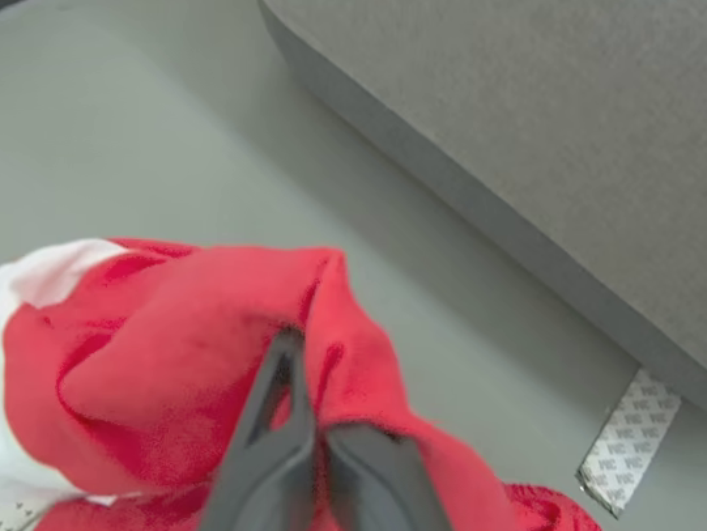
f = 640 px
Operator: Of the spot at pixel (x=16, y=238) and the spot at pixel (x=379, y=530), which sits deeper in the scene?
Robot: The spot at pixel (x=16, y=238)
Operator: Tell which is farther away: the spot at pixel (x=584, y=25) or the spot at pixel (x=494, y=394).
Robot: The spot at pixel (x=494, y=394)
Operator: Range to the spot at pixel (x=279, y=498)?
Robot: 7.4 centimeters
